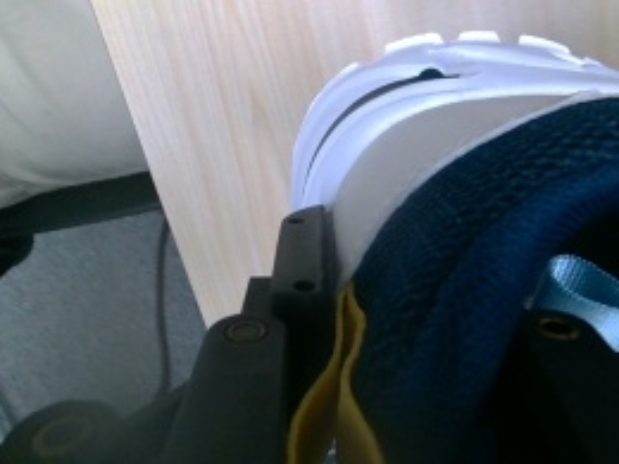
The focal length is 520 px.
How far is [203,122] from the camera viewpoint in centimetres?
28.1

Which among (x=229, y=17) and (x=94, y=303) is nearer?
(x=229, y=17)

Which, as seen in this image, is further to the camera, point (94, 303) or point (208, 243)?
point (94, 303)

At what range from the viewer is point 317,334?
80 millimetres

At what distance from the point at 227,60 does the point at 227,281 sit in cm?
12.7

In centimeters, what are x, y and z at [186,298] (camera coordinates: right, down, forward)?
(-23.7, 12.9, 101.6)

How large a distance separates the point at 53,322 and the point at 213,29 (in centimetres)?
96.4

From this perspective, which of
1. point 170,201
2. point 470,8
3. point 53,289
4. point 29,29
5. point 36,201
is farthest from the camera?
point 53,289

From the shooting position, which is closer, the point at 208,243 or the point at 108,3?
the point at 108,3

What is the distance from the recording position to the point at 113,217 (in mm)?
481

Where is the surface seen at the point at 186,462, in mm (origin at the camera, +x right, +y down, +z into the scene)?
(-12, 23, 53)

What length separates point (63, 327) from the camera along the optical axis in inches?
41.74

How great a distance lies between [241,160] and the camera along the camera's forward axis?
11.30 inches

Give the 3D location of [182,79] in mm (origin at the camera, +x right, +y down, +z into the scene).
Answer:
(-67, -81, 274)

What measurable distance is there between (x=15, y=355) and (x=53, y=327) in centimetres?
11.9

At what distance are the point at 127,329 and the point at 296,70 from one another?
904mm

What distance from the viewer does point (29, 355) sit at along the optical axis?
1.09 meters

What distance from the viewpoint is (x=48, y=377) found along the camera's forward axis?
3.632ft

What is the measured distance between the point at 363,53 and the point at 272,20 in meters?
0.05

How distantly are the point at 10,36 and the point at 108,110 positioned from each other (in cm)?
7.4

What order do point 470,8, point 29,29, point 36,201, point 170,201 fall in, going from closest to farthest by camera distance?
1. point 470,8
2. point 170,201
3. point 29,29
4. point 36,201

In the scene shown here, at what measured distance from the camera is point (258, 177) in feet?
0.95

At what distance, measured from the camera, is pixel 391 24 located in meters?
0.26
